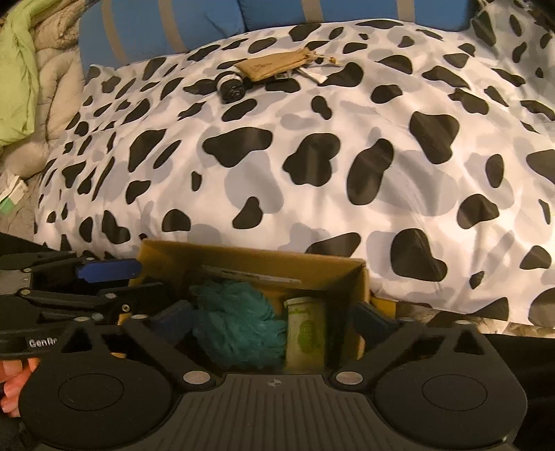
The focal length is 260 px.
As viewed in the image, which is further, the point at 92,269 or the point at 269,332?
the point at 269,332

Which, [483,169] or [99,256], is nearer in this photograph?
[483,169]

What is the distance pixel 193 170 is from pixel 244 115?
0.386 ft

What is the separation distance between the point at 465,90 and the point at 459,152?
0.436 feet

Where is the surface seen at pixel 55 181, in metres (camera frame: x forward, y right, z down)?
(0.474, -0.557, -0.152)

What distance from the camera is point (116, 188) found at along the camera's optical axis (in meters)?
0.38

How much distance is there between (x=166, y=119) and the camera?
41.8 cm

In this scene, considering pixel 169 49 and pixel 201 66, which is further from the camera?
pixel 169 49

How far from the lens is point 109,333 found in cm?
7.1

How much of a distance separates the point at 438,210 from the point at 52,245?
2.483 ft

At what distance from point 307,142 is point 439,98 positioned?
199mm

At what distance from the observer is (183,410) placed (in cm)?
4.3

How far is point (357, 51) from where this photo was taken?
0.37m

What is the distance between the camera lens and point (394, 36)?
0.35m

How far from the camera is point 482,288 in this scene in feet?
0.75

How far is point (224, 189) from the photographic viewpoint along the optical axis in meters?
0.31

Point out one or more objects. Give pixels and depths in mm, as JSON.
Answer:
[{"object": "green tube", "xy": [307, 333], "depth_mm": 283}, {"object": "cardboard box", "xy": [361, 278], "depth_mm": 211}]

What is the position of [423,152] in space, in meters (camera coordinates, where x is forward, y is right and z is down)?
(0.243, 0.166, -0.100)
